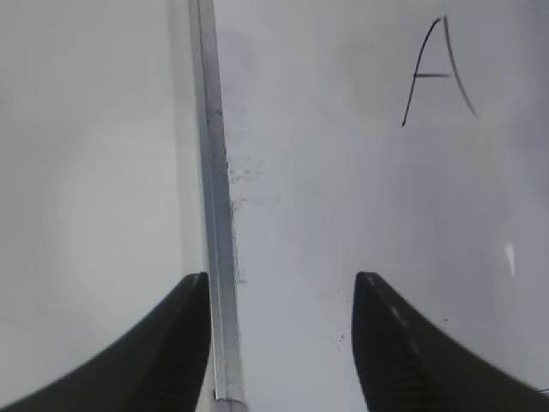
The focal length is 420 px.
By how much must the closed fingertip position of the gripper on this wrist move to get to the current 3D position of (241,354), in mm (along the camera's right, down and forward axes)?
(-23, 66, 144)

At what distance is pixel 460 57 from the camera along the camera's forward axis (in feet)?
1.097

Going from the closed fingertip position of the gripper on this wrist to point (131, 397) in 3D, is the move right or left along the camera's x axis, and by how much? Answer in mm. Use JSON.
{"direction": "left", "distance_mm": 24}

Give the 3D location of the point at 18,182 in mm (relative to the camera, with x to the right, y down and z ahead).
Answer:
(-155, -6, 258)

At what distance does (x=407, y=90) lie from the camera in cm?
32.0

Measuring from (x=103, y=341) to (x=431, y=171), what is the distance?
9.75 inches

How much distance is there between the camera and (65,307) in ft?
0.825

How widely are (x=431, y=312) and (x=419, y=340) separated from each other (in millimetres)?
231

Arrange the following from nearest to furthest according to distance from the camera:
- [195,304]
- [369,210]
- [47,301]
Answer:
1. [195,304]
2. [47,301]
3. [369,210]

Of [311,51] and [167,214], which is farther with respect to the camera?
[311,51]

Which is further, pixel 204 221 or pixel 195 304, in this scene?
pixel 204 221

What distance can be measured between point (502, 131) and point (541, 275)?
0.112 meters

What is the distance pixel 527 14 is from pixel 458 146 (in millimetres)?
140

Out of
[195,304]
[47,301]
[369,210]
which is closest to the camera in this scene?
[195,304]

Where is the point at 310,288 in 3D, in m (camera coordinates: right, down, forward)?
(0.024, 0.064, 0.280)

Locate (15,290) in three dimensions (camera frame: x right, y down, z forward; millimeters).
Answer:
(-150, 57, 248)

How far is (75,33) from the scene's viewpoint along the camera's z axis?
0.281 meters

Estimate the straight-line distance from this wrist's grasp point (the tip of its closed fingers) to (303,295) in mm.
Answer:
162

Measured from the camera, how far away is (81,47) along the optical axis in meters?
0.280

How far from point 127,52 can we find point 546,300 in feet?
1.138

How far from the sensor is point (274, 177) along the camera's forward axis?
0.288 m

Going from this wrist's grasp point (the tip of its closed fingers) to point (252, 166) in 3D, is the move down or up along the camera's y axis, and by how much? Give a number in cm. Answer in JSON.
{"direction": "up", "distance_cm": 5.3}

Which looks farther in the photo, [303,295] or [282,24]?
[282,24]

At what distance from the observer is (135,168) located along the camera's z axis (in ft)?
0.897

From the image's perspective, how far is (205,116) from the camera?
0.286 meters

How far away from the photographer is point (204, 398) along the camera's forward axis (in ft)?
0.843

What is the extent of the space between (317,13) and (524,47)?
0.176 metres
